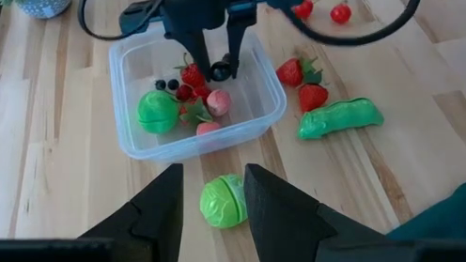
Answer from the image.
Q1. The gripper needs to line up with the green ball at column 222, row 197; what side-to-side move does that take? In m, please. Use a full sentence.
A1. I need to move sideways to line up with the green ball at column 222, row 197, and the move is 0.018 m right.

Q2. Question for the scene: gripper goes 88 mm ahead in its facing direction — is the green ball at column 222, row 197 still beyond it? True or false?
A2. True.

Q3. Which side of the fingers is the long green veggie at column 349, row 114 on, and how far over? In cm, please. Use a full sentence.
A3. Compared with the fingertips, the long green veggie at column 349, row 114 sits off to the side by 15.7 cm right.

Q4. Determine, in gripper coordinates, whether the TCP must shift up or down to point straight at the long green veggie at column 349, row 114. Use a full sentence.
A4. For pointing at the long green veggie at column 349, row 114, the required vertical shift in the gripper's frame is down.

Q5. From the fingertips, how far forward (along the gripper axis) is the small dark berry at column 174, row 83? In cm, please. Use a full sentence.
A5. For the fingertips to be even with the small dark berry at column 174, row 83, the arm must advance 28.7 cm.

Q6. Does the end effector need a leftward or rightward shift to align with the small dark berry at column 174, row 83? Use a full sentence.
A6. Relative to the gripper, the small dark berry at column 174, row 83 is on the left.

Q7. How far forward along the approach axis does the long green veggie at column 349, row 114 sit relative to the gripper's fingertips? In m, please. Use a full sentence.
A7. The approach-axis offset between the TCP and the long green veggie at column 349, row 114 is 0.213 m.

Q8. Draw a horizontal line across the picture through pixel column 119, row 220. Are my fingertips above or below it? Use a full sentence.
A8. The fingertips appear above pixel column 119, row 220 in the picture.

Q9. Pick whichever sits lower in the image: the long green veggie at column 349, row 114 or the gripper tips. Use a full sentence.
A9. The gripper tips are lower in the image.

